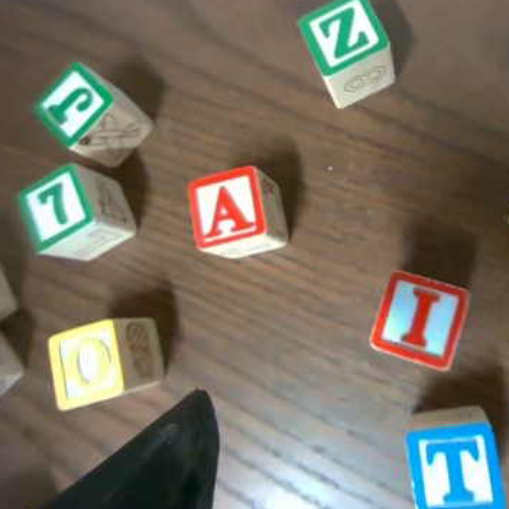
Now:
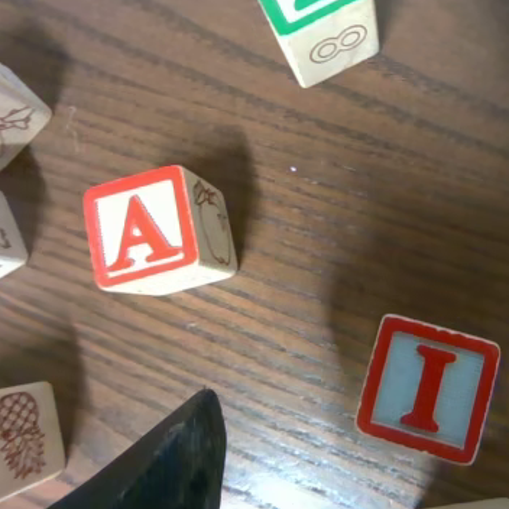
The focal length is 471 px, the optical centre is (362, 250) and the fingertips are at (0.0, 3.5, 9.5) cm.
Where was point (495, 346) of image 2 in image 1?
[465, 291]
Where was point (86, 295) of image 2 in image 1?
[178, 258]
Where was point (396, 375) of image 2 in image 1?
[399, 309]
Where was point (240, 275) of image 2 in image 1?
[290, 245]
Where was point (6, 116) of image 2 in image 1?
[126, 128]
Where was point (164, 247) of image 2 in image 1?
[243, 222]
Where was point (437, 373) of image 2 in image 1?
[426, 308]
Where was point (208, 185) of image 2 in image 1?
[270, 180]
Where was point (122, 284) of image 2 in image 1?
[213, 246]
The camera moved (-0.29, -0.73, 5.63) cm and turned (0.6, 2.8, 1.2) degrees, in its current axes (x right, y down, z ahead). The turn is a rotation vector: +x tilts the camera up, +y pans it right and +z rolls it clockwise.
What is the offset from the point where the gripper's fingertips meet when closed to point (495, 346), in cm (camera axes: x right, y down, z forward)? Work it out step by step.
Same point in image 1: (465, 291)
Lens distortion: small
Corrected for the turn = (465, 291) rotated by (-0.6, -2.8, -1.2) degrees = (442, 294)
Shift in x = 442 - 495 = -53 px
Pixels from centre = 442 - 362 = 80 px
Depth = (focal length * move right - pixels from centre * move ahead) / shift = (471 * (-0.29) - 80 * 5.63) / (-53) = (-136.59 - 450.4) / (-53) = -586.99 / (-53) = 11.1 cm
Right of the camera = (x - centre x) * depth / focal length = (495 - 362) * 11.1 / 471 = 3.1 cm
Down from the camera = (y - centre y) * depth / focal length = (346 - 250) * 11.1 / 471 = 2.3 cm
From the fingertips = (right, down, depth) - fingertips = (3.1, 2.3, 11.1) - (0.0, 3.5, 9.5) = (3.1, -1.2, 1.6) cm
Between the fingers? no
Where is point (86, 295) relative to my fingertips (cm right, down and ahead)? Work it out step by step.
Same point in image 1: (178, 258)
Lens distortion: small
Corrected for the turn = (178, 258) rotated by (-0.6, -2.8, -1.2) degrees = (151, 267)
Shift in x = 151 - 86 = 65 px
Pixels from centre = 151 - 362 = -211 px
Depth = (focal length * move right - pixels from centre * move ahead) / shift = (471 * (-0.29) - (-211) * 5.63) / 65 = (-136.59 - (-1187.93)) / 65 = 1051.34 / 65 = 16.2 cm
Right of the camera = (x - centre x) * depth / focal length = (86 - 362) * 16.2 / 471 = -9.5 cm
Down from the camera = (y - centre y) * depth / focal length = (295 - 250) * 16.2 / 471 = 1.5 cm
From the fingertips = (right, down, depth) - fingertips = (-9.5, 1.5, 16.2) - (0.0, 3.5, 9.5) = (-9.5, -2.0, 6.7) cm
Between the fingers? no
